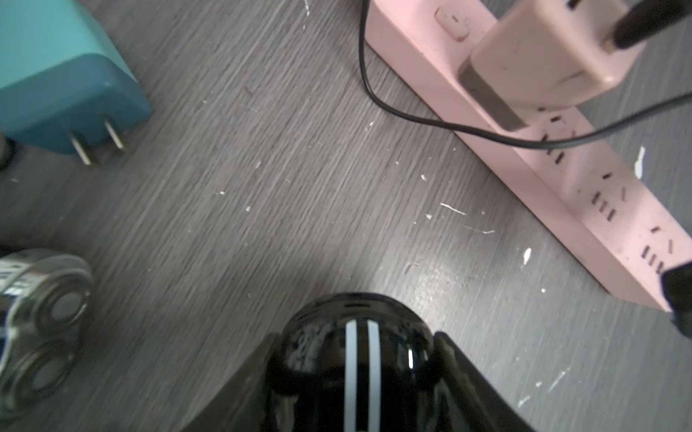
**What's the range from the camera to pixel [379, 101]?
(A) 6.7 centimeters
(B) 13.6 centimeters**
B

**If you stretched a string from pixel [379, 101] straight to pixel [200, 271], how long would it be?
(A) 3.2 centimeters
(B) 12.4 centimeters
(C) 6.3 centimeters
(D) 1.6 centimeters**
B

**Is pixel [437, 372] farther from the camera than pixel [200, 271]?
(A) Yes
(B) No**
B

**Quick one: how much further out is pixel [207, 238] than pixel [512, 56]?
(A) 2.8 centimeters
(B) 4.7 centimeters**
A

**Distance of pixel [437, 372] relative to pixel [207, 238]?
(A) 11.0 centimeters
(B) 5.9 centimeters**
A

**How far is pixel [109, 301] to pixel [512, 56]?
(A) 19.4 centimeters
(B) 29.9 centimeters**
A

